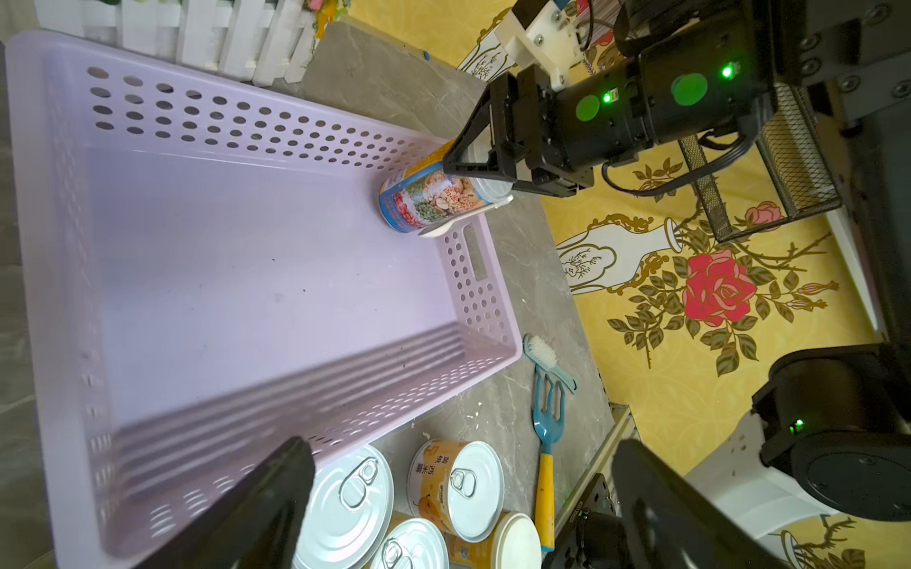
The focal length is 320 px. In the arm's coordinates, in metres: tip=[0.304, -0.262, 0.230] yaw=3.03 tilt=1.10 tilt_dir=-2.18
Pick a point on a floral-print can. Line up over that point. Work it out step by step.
Floral-print can: pixel (425, 196)
Where the gripper would land: (259, 442)
Gap right in the picture ~ 0.080 m
Gap up in the picture ~ 0.208 m
Picture right, in the arm's axes = (cos(yaw), sin(yaw)) = (cos(3.03), sin(3.03)) = (-0.994, 0.111)
Picture up, in the arm's axes = (-sin(yaw), cos(yaw)) = (-0.111, -0.994)
Move = gap right * picture right + gap up * picture up = 0.080 * (-0.994, 0.111) + 0.208 * (-0.111, -0.994) = (-0.103, -0.198) m
Goal = tip + move = (0.304, -0.262) + (-0.103, -0.198) = (0.201, -0.460) m
Distance to move = sqrt((-0.103)**2 + (-0.198)**2) = 0.223 m
Lined up to begin with (within 0.02 m)? 0.223 >= 0.02, so no
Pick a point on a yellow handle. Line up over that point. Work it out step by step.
Yellow handle: pixel (545, 471)
Where the gripper would land: (259, 442)
Gap right in the picture ~ 0.362 m
Gap up in the picture ~ -0.041 m
Picture right, in the arm's axes = (cos(yaw), sin(yaw)) = (cos(3.03), sin(3.03)) = (-0.994, 0.111)
Picture up, in the arm's axes = (-sin(yaw), cos(yaw)) = (-0.111, -0.994)
Move = gap right * picture right + gap up * picture up = 0.362 * (-0.994, 0.111) + (-0.041) * (-0.111, -0.994) = (-0.355, 0.081) m
Goal = tip + move = (0.304, -0.262) + (-0.355, 0.081) = (-0.051, -0.181) m
Distance to move = sqrt((-0.355)**2 + 0.081**2) = 0.364 m
Lined up to begin with (within 0.02 m)? 0.364 >= 0.02, so no
